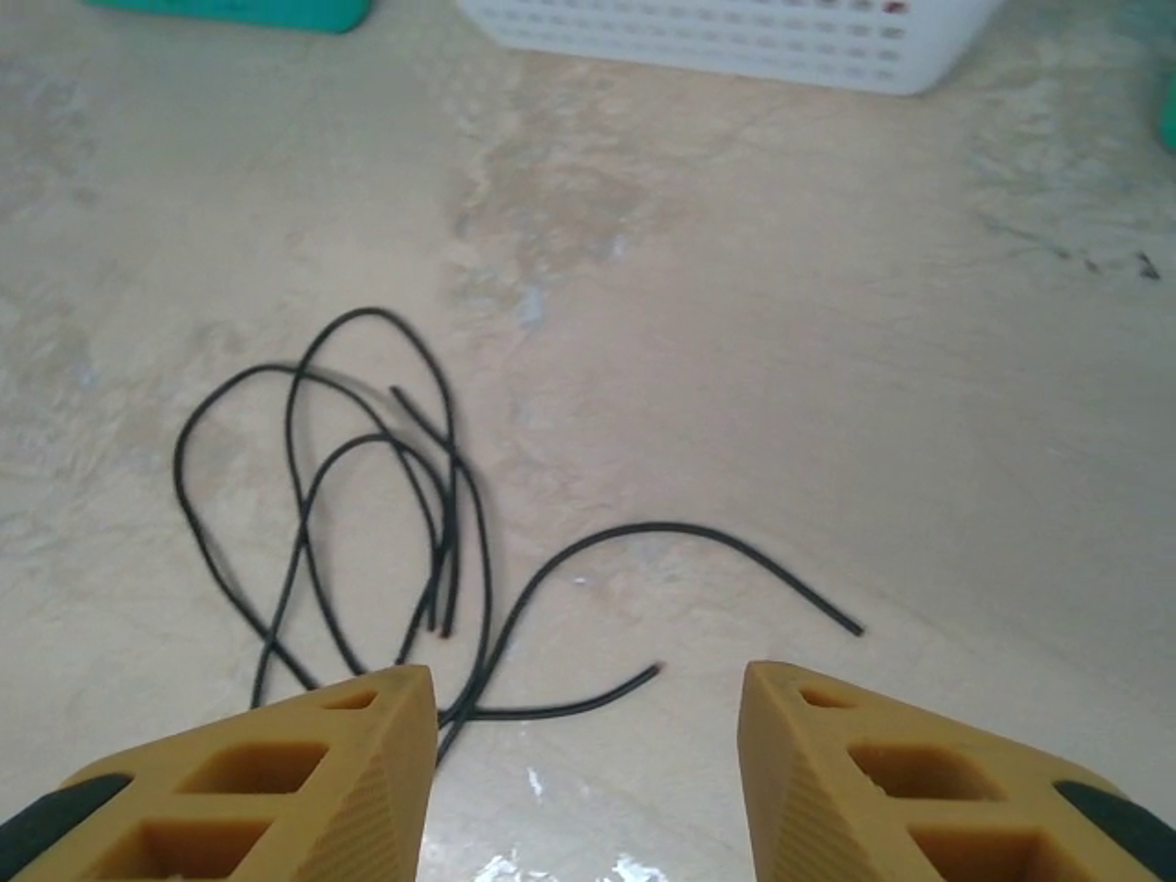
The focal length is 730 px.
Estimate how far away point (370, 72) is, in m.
0.348
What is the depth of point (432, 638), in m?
0.266
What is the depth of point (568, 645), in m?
0.254
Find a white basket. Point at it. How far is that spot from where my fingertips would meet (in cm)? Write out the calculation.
Where the fingertips would meet: at (588, 697), depth ≈ 9.4 cm
White basket: at (892, 46), depth ≈ 23.8 cm
Ahead = object depth - fingertip depth = 23.8 - 9.4 = 14.4 cm
Right of the fingertips ≈ 10.2 cm
Down from the fingertips ≈ -16.3 cm
Total distance = √(ahead² + right² + down²) = √(14.4² + 10.2² + (-16.3)²) = 24.0 cm
